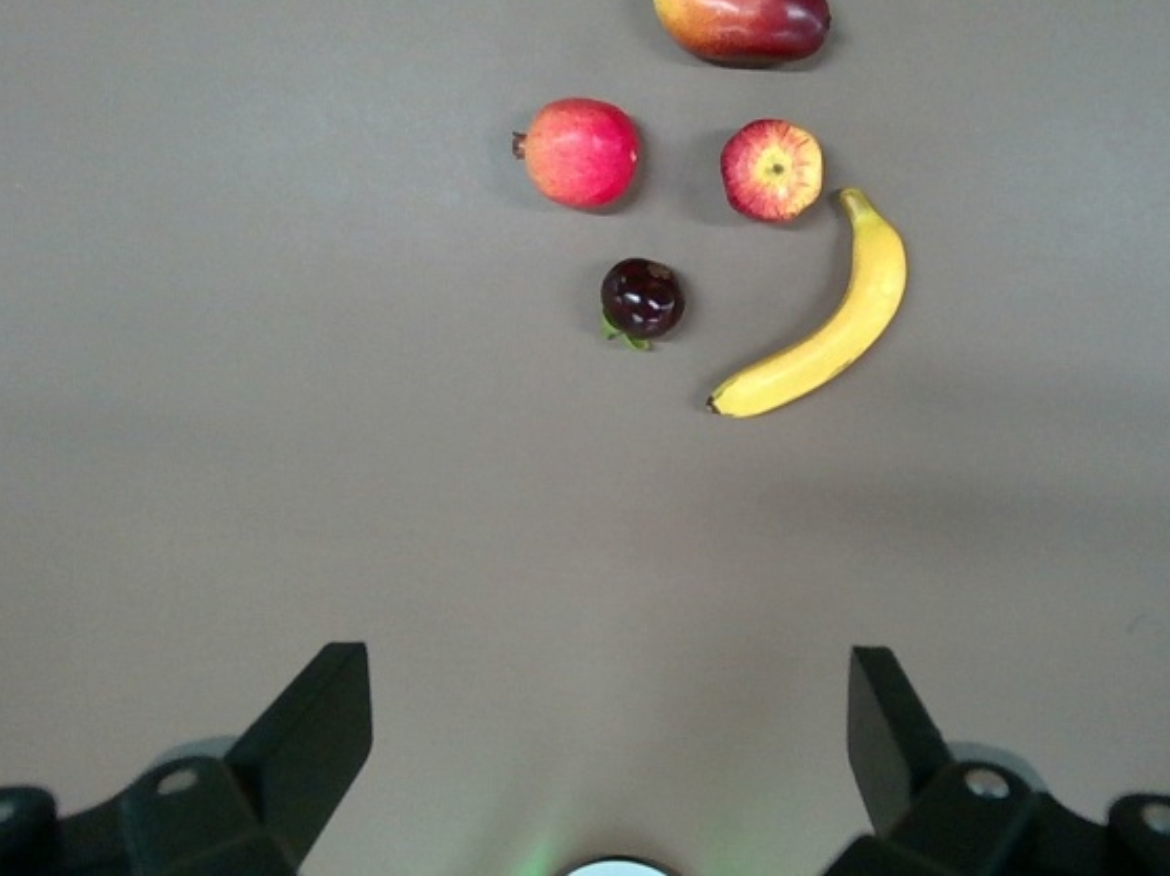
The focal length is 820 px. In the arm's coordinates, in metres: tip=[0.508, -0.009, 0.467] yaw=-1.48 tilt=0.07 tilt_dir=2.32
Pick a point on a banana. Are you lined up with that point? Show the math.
Banana: at (809, 362)
Spot straight below the gripper: (680, 381)
Gap right in the picture ~ 0.095 m
Gap up in the picture ~ 0.017 m
Picture right, in the arm's axes = (cos(yaw), sin(yaw)) = (cos(-1.48), sin(-1.48)) = (0.091, -0.996)
Picture up, in the arm's axes = (-sin(yaw), cos(yaw)) = (0.996, 0.091)
Move = gap right * picture right + gap up * picture up = 0.095 * (0.091, -0.996) + 0.017 * (0.996, 0.091) = (0.026, -0.093) m
Goal = tip + move = (0.508, -0.009) + (0.026, -0.093) = (0.534, -0.102) m
Distance to move = sqrt(0.026**2 + (-0.093)**2) = 0.097 m
Lined up (within 0.02 m)? 0.097 >= 0.02, so no
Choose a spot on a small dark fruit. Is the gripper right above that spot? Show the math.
Small dark fruit: at (641, 293)
Spot straight below the gripper: (680, 381)
Gap right in the picture ~ -0.025 m
Gap up in the picture ~ 0.070 m
Picture right, in the arm's axes = (cos(yaw), sin(yaw)) = (cos(-1.48), sin(-1.48)) = (0.091, -0.996)
Picture up, in the arm's axes = (-sin(yaw), cos(yaw)) = (0.996, 0.091)
Move = gap right * picture right + gap up * picture up = -0.025 * (0.091, -0.996) + 0.070 * (0.996, 0.091) = (0.067, 0.031) m
Goal = tip + move = (0.508, -0.009) + (0.067, 0.031) = (0.575, 0.022) m
Distance to move = sqrt(0.067**2 + 0.031**2) = 0.074 m
Lined up (within 0.02 m)? 0.074 >= 0.02, so no
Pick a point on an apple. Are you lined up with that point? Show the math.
Apple: at (771, 156)
Spot straight below the gripper: (680, 381)
Gap right in the picture ~ 0.065 m
Gap up in the picture ~ 0.159 m
Picture right, in the arm's axes = (cos(yaw), sin(yaw)) = (cos(-1.48), sin(-1.48)) = (0.091, -0.996)
Picture up, in the arm's axes = (-sin(yaw), cos(yaw)) = (0.996, 0.091)
Move = gap right * picture right + gap up * picture up = 0.065 * (0.091, -0.996) + 0.159 * (0.996, 0.091) = (0.164, -0.050) m
Goal = tip + move = (0.508, -0.009) + (0.164, -0.050) = (0.672, -0.059) m
Distance to move = sqrt(0.164**2 + (-0.050)**2) = 0.171 m
Lined up (within 0.02 m)? 0.171 >= 0.02, so no
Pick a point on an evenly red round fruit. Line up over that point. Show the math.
Evenly red round fruit: at (580, 146)
Spot straight below the gripper: (680, 381)
Gap right in the picture ~ -0.062 m
Gap up in the picture ~ 0.168 m
Picture right, in the arm's axes = (cos(yaw), sin(yaw)) = (cos(-1.48), sin(-1.48)) = (0.091, -0.996)
Picture up, in the arm's axes = (-sin(yaw), cos(yaw)) = (0.996, 0.091)
Move = gap right * picture right + gap up * picture up = -0.062 * (0.091, -0.996) + 0.168 * (0.996, 0.091) = (0.162, 0.077) m
Goal = tip + move = (0.508, -0.009) + (0.162, 0.077) = (0.670, 0.068) m
Distance to move = sqrt(0.162**2 + 0.077**2) = 0.179 m
Already lined up (within 0.02 m)? 0.179 >= 0.02, so no
